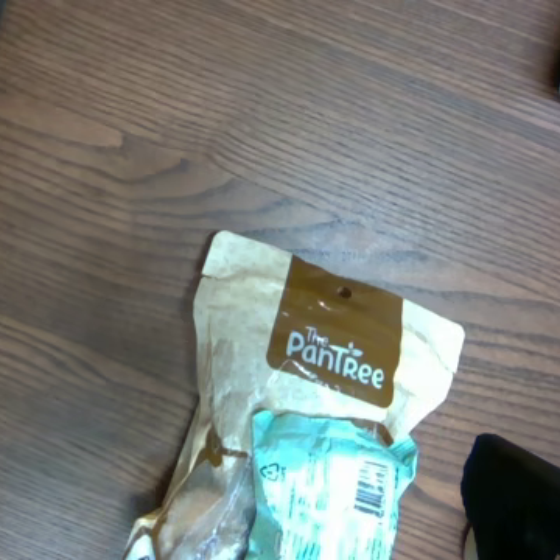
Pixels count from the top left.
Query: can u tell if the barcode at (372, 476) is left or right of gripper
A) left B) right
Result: B) right
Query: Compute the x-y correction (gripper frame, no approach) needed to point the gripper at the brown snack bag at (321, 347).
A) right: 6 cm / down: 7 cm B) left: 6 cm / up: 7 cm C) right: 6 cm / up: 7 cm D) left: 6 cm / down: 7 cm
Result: A) right: 6 cm / down: 7 cm
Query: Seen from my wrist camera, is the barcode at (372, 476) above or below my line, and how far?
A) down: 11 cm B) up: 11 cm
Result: A) down: 11 cm
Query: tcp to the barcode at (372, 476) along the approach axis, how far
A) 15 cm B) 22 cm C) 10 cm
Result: C) 10 cm
